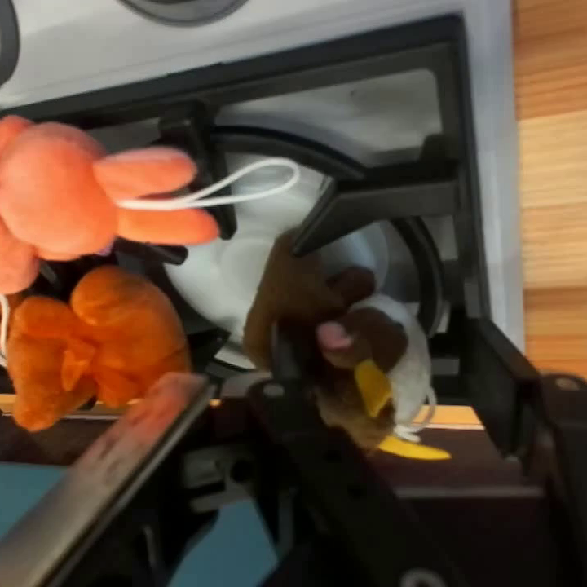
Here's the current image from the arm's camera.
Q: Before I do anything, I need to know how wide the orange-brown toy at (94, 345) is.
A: 56 mm.
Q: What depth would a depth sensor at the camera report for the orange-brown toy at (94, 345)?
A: 188 mm.
